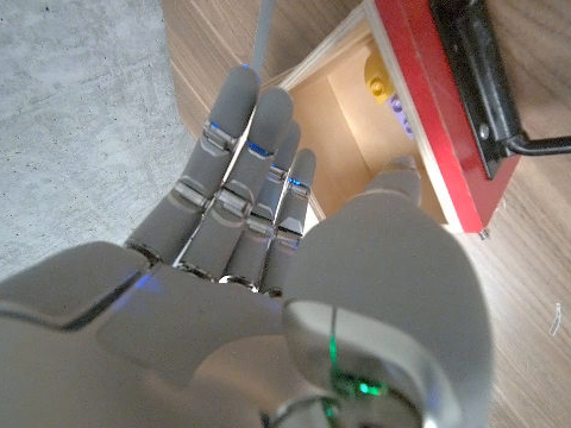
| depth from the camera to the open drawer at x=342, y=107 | 0.25 metres. |
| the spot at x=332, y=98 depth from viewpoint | 0.24 metres. |
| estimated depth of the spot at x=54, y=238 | 0.72 metres. |
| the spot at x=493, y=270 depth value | 0.24 metres. |
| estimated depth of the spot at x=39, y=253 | 0.73 metres. |
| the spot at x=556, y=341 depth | 0.23 metres. |
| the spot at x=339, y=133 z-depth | 0.25 metres. |
